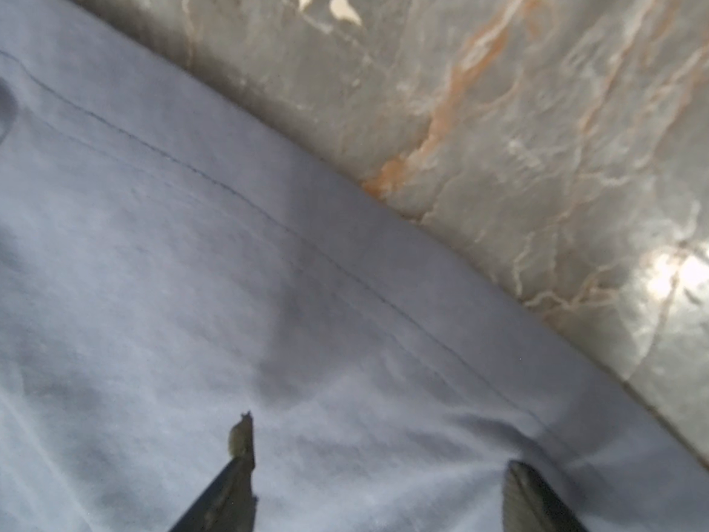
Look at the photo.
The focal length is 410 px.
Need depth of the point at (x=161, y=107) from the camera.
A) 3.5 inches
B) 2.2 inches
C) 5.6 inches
A) 3.5 inches
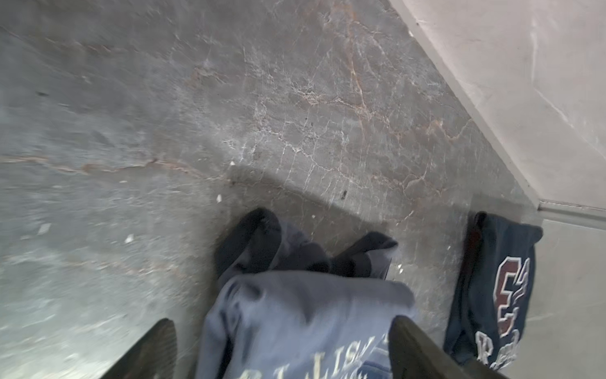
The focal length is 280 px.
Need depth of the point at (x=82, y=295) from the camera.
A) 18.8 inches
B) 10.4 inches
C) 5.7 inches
C) 5.7 inches
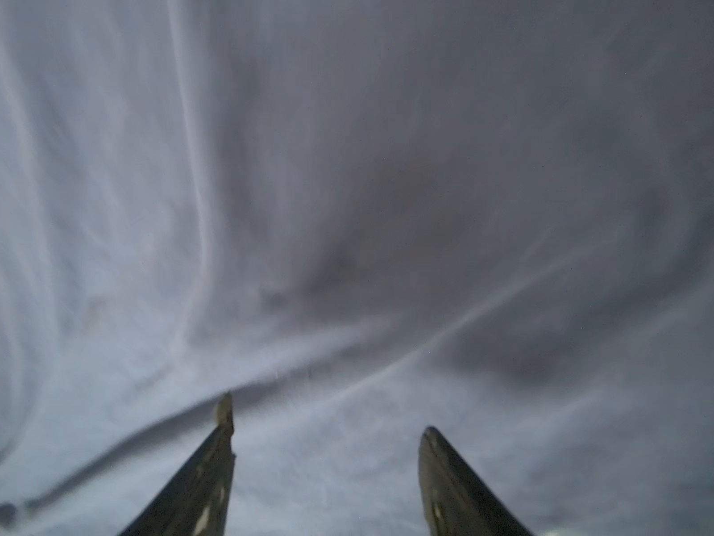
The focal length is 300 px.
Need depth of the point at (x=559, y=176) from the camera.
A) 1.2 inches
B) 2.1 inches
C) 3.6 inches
C) 3.6 inches
